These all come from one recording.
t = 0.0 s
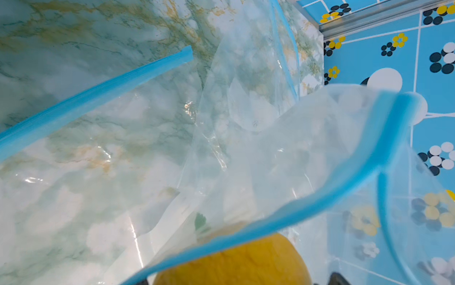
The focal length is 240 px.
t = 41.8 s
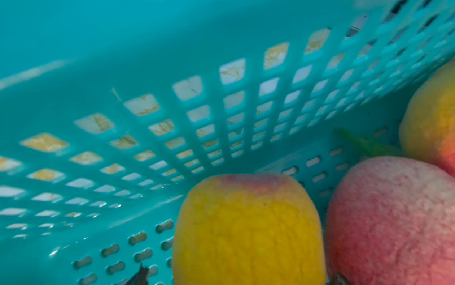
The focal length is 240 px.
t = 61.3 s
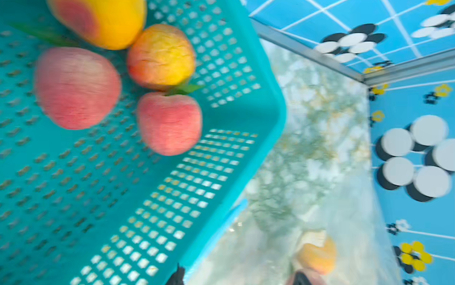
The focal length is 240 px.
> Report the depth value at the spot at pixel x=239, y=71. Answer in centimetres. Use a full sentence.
Along the camera's viewing axis, the spot at pixel x=239, y=71 is 29.6 centimetres out.
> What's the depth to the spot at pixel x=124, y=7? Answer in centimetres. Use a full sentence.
Seen from the camera, the spot at pixel x=124, y=7 lies at a depth of 22.6 centimetres.
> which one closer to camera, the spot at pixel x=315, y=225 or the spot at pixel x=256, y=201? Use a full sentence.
Of the spot at pixel x=315, y=225 and the spot at pixel x=256, y=201, the lower depth value goes to the spot at pixel x=256, y=201.
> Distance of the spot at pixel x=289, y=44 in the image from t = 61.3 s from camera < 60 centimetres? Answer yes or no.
yes
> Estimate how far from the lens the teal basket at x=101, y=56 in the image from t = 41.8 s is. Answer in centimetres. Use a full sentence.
The teal basket at x=101, y=56 in the image from t = 41.8 s appears at a camera distance of 4.4 centimetres.
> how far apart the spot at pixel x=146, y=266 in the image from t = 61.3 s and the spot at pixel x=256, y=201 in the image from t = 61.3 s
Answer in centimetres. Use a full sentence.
A string stretched from the spot at pixel x=146, y=266 in the image from t = 61.3 s to the spot at pixel x=256, y=201 in the image from t = 61.3 s would measure 21.5 centimetres.
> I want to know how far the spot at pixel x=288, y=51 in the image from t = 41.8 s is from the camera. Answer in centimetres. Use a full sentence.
The spot at pixel x=288, y=51 in the image from t = 41.8 s is at a depth of 6.4 centimetres.
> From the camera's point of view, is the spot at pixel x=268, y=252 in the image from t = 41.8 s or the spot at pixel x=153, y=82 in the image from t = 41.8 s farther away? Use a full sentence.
Of the two, the spot at pixel x=153, y=82 in the image from t = 41.8 s and the spot at pixel x=268, y=252 in the image from t = 41.8 s, the farther is the spot at pixel x=268, y=252 in the image from t = 41.8 s.
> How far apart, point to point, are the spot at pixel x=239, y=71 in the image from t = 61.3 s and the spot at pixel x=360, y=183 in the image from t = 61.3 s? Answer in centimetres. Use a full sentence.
The estimated distance from the spot at pixel x=360, y=183 in the image from t = 61.3 s to the spot at pixel x=239, y=71 in the image from t = 61.3 s is 49.4 centimetres.
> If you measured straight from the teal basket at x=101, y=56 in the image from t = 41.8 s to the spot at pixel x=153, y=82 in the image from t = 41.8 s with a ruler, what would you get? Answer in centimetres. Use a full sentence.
The distance of the teal basket at x=101, y=56 in the image from t = 41.8 s from the spot at pixel x=153, y=82 in the image from t = 41.8 s is about 1.2 centimetres.
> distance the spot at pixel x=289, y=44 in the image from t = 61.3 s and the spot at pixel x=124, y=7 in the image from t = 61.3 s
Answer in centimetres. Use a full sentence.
The direct distance between the spot at pixel x=289, y=44 in the image from t = 61.3 s and the spot at pixel x=124, y=7 in the image from t = 61.3 s works out to 34.5 centimetres.
